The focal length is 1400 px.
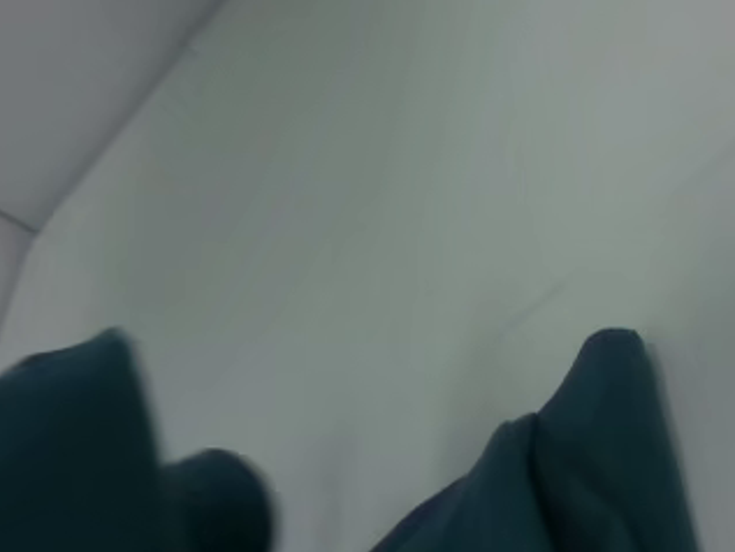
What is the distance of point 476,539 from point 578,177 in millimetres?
145

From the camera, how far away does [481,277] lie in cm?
50.9

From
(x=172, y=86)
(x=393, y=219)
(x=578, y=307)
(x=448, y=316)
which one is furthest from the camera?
(x=172, y=86)

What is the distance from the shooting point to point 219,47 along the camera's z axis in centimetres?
105.1

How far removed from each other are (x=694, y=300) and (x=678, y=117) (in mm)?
81

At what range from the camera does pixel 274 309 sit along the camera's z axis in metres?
0.67

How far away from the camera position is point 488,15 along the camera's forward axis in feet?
2.06

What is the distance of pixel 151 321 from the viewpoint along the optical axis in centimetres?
84.6

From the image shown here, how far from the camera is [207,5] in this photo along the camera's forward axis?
3.667ft

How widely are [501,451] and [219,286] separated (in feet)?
1.24

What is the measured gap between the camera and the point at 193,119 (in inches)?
39.73

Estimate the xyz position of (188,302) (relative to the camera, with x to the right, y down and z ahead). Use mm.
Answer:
(-102, 15, 799)

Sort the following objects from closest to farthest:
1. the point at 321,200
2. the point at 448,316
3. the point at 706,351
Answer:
the point at 706,351
the point at 448,316
the point at 321,200

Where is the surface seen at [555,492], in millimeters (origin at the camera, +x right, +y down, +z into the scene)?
(52, 60, 386)

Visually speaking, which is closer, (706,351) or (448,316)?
(706,351)

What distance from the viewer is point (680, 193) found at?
0.42 meters

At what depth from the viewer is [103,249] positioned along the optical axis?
1.05 m

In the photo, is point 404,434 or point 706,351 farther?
point 404,434

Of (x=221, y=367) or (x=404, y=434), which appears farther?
(x=221, y=367)

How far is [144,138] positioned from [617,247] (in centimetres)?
72.5

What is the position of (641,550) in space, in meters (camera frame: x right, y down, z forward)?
(0.069, 0.069, 0.353)

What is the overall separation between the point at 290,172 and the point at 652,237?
362 millimetres

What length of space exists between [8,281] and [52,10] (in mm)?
261
